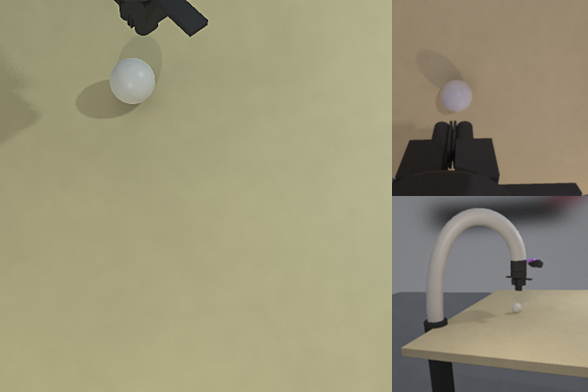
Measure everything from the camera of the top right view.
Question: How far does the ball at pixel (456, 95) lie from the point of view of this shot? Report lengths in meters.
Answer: 0.168 m

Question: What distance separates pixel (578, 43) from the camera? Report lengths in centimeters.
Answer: 19.3 cm

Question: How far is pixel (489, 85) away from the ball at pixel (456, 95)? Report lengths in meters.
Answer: 0.056 m

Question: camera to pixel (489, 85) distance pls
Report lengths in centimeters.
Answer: 20.8 cm

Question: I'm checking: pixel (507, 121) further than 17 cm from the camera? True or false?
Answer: true

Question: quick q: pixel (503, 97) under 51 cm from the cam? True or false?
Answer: true

